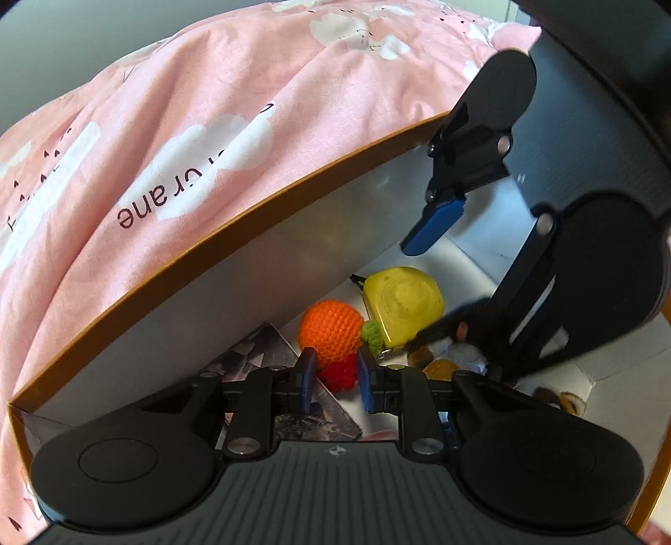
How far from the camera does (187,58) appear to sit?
24.3cm

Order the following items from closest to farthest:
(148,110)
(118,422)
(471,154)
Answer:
(118,422), (471,154), (148,110)

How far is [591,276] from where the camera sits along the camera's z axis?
0.240 feet

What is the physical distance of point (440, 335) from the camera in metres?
0.15

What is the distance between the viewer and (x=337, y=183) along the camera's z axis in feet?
0.44

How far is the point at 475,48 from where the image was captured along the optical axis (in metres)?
0.50

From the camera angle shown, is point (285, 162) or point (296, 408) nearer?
point (296, 408)

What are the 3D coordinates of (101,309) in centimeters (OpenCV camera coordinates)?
(-17.4, 2.1, 18.4)

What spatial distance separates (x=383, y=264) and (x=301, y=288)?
7.2 centimetres

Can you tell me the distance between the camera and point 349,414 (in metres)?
0.17

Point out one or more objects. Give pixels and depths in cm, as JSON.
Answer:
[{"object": "orange crocheted ball", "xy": [331, 331], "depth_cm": 16.4}, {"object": "yellow tape measure", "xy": [403, 306], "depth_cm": 18.8}]

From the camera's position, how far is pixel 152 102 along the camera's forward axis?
0.23m

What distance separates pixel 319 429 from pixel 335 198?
0.387 ft

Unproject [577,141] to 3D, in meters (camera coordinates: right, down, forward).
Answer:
(0.080, -0.047, 0.074)

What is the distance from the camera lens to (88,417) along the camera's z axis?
0.360 feet

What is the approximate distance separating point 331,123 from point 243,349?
0.21 meters

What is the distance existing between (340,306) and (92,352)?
0.13 meters

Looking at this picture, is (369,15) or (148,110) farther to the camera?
(369,15)
